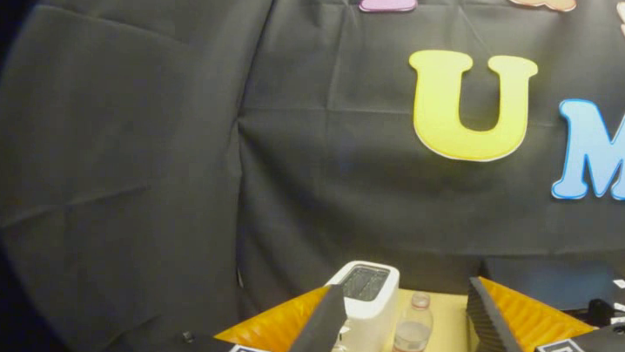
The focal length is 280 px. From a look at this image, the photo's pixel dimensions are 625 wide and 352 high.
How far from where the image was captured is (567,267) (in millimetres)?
398

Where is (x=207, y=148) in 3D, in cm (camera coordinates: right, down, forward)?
(-30.0, -8.1, 74.5)

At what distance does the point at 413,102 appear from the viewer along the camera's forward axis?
26.86 inches

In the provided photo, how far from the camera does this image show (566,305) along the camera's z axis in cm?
28.0

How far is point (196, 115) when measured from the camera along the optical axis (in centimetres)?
69.9

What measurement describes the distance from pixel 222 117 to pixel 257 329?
76.4cm

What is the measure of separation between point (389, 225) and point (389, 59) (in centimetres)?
53.4

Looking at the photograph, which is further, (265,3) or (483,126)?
(265,3)

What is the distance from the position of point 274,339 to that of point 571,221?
0.82 meters

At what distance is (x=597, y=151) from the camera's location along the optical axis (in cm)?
45.4

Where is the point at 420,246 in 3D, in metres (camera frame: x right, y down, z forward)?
(0.287, 0.226, 0.708)

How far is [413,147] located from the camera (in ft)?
2.26

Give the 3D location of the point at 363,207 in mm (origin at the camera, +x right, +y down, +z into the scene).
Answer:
(140, 101, 765)

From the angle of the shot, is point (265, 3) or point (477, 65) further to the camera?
point (265, 3)

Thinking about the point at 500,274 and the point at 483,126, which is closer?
the point at 500,274

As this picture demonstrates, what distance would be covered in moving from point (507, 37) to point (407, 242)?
737 millimetres

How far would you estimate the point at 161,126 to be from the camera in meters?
0.61

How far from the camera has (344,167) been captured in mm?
775

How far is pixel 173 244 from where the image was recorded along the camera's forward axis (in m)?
0.65

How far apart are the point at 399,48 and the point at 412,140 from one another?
313mm

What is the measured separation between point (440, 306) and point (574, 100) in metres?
0.76
